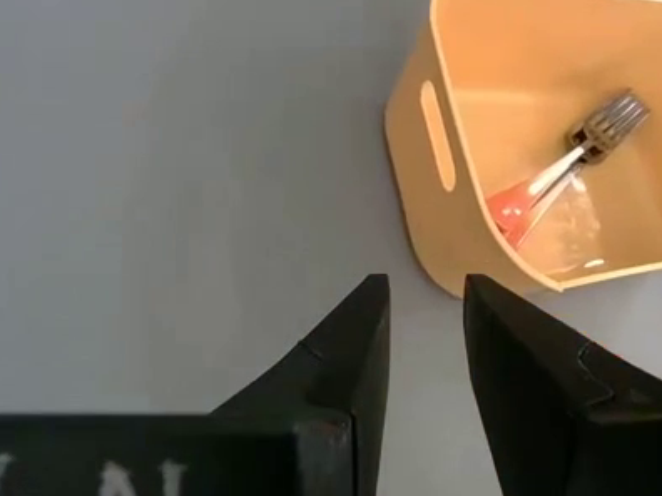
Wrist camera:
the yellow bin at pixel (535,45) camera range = 29.3 centimeters.
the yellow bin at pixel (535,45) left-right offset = Right: 7.0 centimeters.
